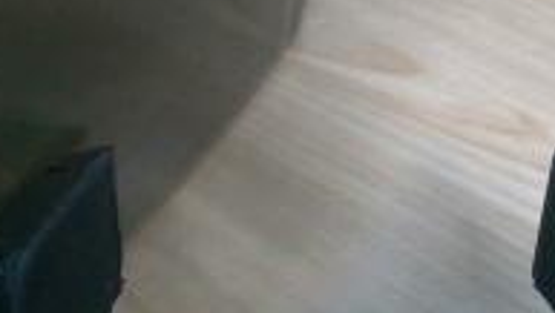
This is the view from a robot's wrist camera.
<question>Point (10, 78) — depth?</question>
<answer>171 millimetres</answer>
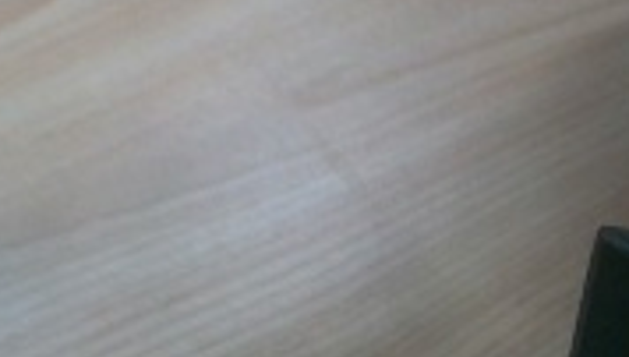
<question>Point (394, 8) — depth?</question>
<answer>208 millimetres</answer>
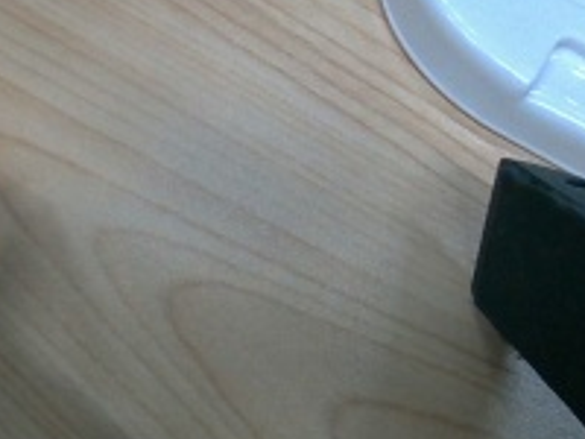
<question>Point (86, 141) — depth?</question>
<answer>108 millimetres</answer>
